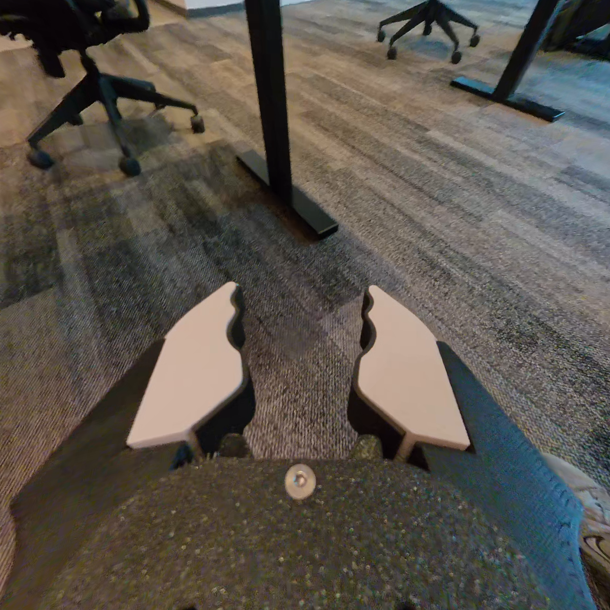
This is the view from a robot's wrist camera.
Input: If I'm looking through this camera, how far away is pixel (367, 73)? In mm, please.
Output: Maybe 1548 millimetres.
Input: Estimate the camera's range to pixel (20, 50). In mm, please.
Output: Somewhere near 1934 millimetres.
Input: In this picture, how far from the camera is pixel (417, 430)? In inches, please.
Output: Estimated at 2.5 inches.
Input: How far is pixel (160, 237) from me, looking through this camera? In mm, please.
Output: Pixel (160, 237) sits about 808 millimetres away.
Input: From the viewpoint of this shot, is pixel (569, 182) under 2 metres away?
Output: yes
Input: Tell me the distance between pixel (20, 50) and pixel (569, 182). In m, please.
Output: 3.587 metres
